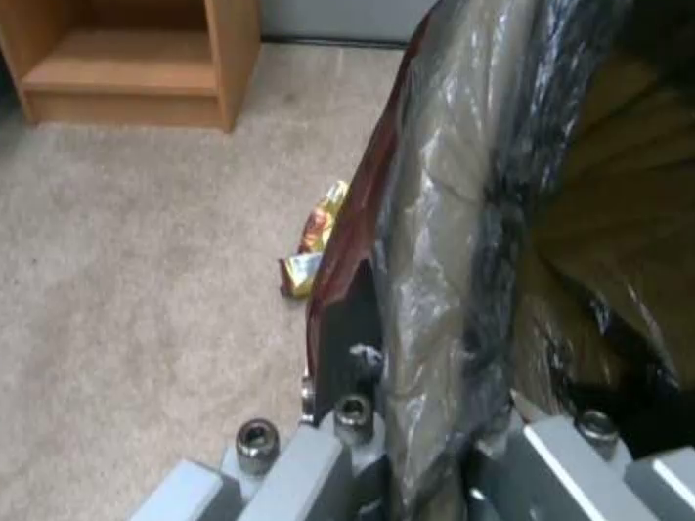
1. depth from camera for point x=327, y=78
about 103.1 centimeters
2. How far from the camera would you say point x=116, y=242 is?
about 70.7 centimeters
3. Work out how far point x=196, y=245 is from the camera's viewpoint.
about 70.8 centimeters
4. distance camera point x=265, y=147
about 87.1 centimeters
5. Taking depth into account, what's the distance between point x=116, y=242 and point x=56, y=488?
about 30.5 centimeters
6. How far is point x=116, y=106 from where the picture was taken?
about 88.7 centimeters
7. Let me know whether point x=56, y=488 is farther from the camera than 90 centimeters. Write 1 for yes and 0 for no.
0
